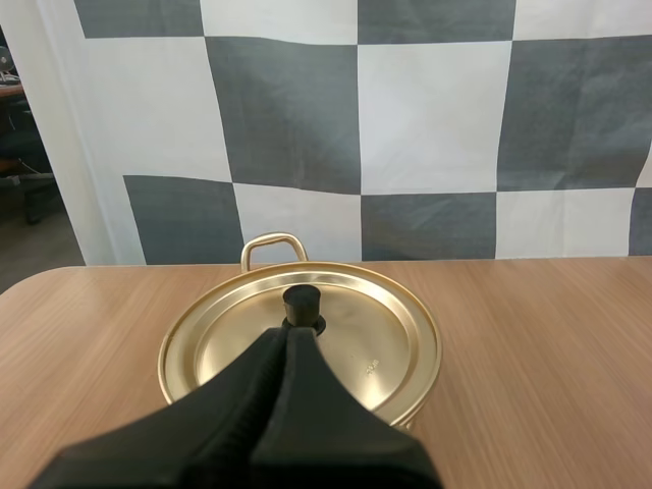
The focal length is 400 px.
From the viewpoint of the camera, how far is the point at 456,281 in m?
0.424

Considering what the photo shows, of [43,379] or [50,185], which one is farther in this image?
[50,185]

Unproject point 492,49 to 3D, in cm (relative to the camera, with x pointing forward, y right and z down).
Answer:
(40.4, 16.4, -20.0)

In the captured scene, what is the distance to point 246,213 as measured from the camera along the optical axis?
0.495m

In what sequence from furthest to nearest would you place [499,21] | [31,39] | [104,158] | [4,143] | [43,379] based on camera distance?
[4,143]
[104,158]
[31,39]
[499,21]
[43,379]

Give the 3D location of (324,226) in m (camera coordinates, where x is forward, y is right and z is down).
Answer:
(0.468, -0.010, -0.020)

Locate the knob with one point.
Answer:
(301, 302)

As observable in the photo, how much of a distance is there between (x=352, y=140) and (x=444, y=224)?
0.468ft

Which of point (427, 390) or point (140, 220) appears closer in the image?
point (427, 390)

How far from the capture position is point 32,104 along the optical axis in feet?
1.463

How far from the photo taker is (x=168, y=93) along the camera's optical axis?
44.1 cm

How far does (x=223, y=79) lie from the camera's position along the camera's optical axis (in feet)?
1.384

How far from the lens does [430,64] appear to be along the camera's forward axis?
1.351ft

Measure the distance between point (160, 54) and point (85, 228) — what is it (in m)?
0.256

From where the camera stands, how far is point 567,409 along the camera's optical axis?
0.276 m

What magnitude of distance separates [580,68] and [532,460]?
38.1 cm

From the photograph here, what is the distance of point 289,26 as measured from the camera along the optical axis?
0.401 m

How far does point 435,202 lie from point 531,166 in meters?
0.114
